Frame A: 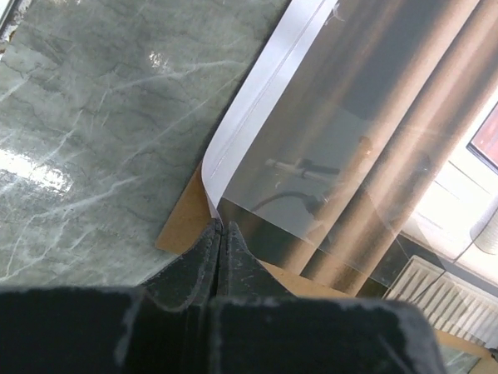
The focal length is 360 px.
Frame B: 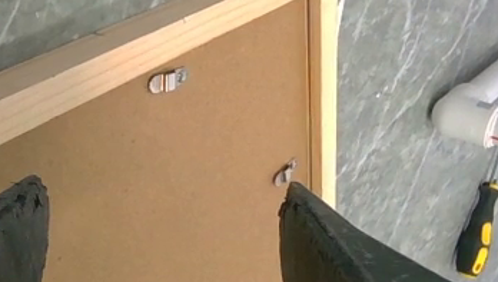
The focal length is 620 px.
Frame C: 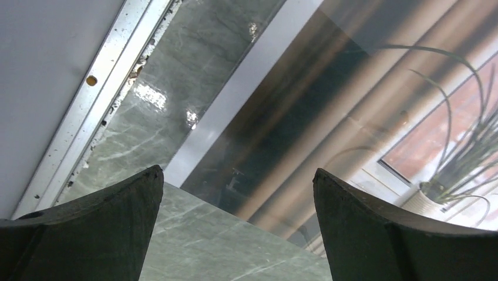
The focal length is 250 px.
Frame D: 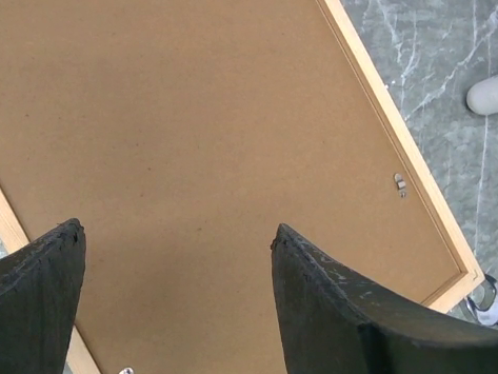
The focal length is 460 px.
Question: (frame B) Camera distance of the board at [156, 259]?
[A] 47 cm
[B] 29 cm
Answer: B

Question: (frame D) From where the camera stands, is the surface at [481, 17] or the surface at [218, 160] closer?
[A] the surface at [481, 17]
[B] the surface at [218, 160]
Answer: B

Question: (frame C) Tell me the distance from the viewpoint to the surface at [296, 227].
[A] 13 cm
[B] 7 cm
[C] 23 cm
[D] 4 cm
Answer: C

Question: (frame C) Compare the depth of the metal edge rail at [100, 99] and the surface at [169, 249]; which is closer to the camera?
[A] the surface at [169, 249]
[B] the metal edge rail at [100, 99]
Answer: B

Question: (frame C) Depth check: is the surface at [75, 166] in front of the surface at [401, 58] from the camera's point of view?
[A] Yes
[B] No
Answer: B

